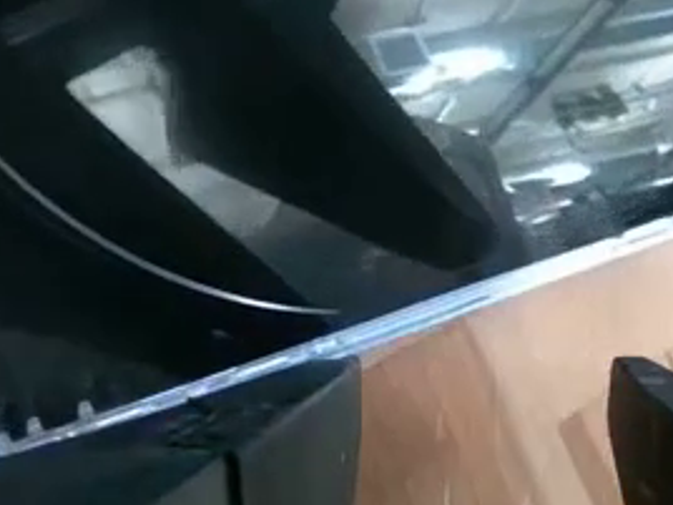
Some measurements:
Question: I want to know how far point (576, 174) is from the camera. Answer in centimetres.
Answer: 12 cm

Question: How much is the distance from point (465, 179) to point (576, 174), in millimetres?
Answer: 19 mm

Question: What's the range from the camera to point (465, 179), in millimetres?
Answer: 120 mm

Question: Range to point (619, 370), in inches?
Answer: 4 in

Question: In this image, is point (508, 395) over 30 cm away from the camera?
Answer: no

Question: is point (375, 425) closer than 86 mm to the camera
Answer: no

